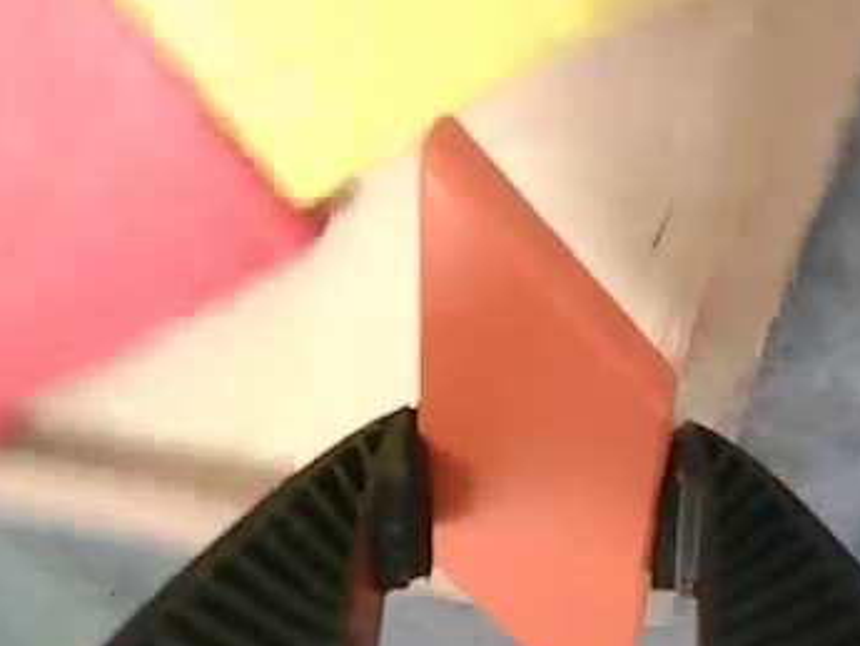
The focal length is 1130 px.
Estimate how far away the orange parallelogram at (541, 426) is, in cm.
12.6
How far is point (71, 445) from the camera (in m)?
0.17
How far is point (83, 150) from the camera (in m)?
0.14
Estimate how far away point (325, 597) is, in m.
0.10
